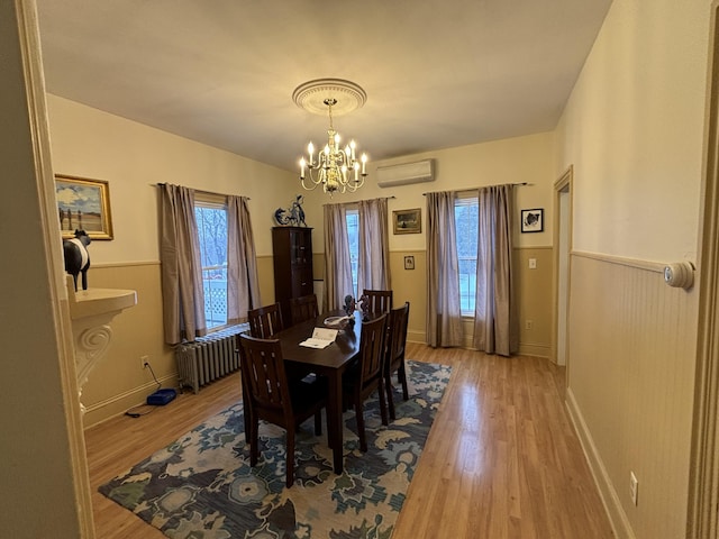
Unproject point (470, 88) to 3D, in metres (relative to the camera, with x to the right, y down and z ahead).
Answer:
(0.91, -1.49, 2.55)

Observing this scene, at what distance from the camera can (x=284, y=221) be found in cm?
479

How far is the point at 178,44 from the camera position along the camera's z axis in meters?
1.91

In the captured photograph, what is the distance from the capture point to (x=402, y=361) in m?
2.92

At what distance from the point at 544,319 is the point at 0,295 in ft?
14.4

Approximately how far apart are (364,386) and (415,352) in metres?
1.98

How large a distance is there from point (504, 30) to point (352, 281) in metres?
3.57

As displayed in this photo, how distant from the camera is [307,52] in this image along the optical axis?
79.2 inches

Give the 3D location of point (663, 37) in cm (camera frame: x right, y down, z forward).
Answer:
(118, -90, 120)

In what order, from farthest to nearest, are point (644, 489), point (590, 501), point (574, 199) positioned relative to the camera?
point (574, 199) > point (590, 501) > point (644, 489)

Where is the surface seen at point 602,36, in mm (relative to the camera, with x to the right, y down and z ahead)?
(1451, -1390, 1851)

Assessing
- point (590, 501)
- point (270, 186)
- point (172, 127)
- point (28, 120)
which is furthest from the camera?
point (270, 186)

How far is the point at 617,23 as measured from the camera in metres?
1.65

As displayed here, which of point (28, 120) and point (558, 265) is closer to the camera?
point (28, 120)

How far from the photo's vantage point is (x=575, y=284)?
2488 millimetres

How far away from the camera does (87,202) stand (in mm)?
2658

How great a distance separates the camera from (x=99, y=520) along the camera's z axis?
1704mm

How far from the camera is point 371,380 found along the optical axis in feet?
7.93

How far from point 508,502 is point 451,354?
2340mm

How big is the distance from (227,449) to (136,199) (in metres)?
2.46

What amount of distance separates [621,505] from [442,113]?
3131mm

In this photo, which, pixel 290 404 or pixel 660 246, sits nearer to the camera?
pixel 660 246

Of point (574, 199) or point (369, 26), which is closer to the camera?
point (369, 26)
